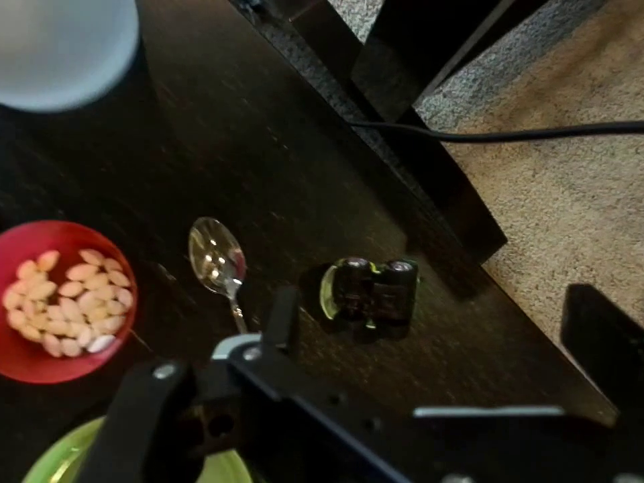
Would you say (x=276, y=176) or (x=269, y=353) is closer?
(x=269, y=353)

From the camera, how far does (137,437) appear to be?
89mm

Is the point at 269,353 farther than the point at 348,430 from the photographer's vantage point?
Yes

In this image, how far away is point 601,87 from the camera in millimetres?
950

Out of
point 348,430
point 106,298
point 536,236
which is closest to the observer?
point 348,430

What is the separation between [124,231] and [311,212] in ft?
0.533

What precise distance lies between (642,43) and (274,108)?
90.4 centimetres

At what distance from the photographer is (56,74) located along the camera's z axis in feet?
1.300

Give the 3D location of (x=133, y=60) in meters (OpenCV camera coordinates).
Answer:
(-0.167, -0.162, 0.446)

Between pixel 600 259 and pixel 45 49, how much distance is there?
92.3 centimetres

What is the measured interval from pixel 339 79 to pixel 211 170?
0.422 meters

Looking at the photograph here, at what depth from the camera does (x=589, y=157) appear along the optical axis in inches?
36.68

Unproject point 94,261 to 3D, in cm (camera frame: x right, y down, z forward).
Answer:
(-18.7, 1.6, 41.2)

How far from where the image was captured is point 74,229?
40.1cm

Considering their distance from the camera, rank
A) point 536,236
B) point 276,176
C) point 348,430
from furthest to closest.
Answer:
point 536,236, point 276,176, point 348,430

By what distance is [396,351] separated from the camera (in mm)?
451

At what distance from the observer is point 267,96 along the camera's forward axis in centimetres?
45.9

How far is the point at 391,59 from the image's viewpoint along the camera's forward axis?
2.030 feet

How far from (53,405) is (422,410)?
31.4cm

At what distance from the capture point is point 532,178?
0.911 meters

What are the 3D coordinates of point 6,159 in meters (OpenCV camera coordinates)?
(-0.264, -0.068, 0.424)

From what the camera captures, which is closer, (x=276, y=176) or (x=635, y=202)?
(x=276, y=176)

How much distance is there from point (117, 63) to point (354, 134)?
0.713 ft
